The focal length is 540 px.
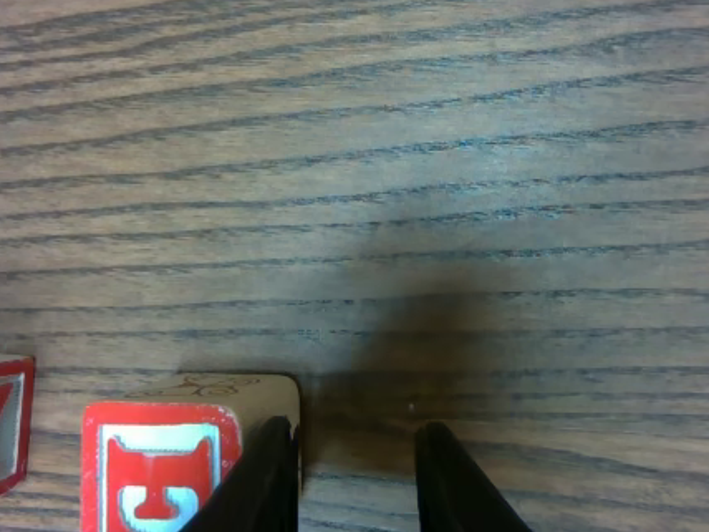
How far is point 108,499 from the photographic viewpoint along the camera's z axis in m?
0.092

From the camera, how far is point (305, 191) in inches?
4.80

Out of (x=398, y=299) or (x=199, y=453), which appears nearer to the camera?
(x=199, y=453)

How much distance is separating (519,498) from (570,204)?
63 millimetres

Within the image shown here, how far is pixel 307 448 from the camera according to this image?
120 millimetres

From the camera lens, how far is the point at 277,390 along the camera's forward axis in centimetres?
11.2

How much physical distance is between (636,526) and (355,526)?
5.9cm

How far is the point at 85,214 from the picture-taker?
0.423ft

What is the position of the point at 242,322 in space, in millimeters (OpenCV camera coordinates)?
(-25, 13, 123)

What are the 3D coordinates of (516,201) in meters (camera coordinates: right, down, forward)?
(0.035, -0.014, 0.116)

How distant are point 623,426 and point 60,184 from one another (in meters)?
0.139

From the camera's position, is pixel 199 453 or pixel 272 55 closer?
pixel 199 453

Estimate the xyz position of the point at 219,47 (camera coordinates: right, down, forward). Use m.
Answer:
(-0.032, -0.052, 0.126)

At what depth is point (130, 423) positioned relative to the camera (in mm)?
93

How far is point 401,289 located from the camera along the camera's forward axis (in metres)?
0.118

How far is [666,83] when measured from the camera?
0.368 ft

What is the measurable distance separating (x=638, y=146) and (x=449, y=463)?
3.15 inches

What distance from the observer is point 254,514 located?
6.6 cm

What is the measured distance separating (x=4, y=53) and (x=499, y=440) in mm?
149

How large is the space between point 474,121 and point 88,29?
0.315ft

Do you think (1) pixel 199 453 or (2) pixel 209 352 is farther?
(2) pixel 209 352
